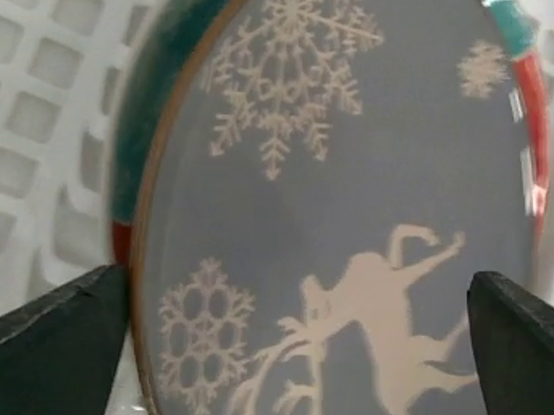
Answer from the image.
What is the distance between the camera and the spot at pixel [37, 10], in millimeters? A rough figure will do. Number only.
240
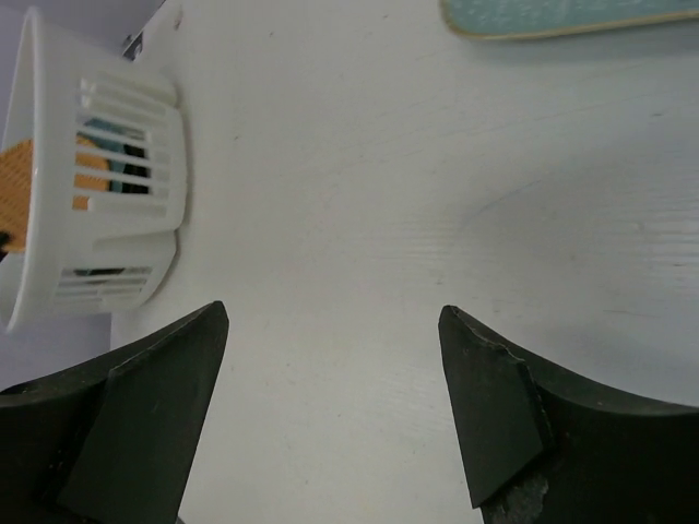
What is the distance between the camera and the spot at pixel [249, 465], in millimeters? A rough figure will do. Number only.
405
